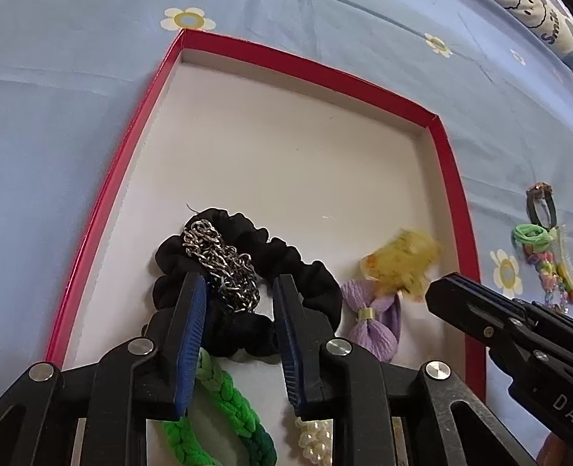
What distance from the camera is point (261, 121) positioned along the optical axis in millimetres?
205

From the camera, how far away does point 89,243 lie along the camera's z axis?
11.9 cm

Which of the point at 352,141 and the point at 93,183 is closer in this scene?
the point at 93,183

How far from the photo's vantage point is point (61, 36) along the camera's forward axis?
0.587 ft

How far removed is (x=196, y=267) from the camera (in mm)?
136

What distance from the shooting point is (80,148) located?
155mm

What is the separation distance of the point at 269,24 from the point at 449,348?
0.288 metres

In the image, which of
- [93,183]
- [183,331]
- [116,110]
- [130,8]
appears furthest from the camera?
[130,8]

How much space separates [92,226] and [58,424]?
0.087 meters

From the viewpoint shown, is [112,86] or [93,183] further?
[112,86]

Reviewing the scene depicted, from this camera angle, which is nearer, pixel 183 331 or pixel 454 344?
pixel 183 331

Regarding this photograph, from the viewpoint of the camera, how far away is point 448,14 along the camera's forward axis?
0.432m

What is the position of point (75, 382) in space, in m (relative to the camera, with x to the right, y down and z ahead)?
(-0.051, 0.039, 0.066)

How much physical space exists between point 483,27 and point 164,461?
2.520 ft

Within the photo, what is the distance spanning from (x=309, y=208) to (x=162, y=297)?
3.84 inches

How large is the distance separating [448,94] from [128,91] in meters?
0.310

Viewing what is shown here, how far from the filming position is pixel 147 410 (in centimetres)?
6.5

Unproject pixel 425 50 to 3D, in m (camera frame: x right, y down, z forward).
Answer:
(0.174, -0.209, 0.332)

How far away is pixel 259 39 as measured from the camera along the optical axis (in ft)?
0.790

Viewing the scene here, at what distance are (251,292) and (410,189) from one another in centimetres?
14.6

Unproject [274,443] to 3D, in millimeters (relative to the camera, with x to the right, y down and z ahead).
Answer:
(-2, 96, 131)

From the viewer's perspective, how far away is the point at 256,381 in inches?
5.56

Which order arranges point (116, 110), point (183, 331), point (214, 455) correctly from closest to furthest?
point (183, 331), point (214, 455), point (116, 110)
